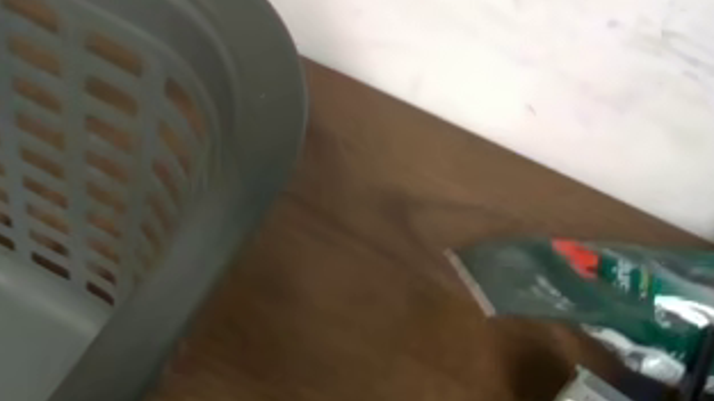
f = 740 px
depth at point column 165, row 83 ... 270 millimeters.
point column 655, row 74 camera range ... 521 millimeters.
point column 245, row 5 camera distance ... 242 millimeters.
d(point column 156, row 160, point column 598, row 285) ... 267 millimeters.
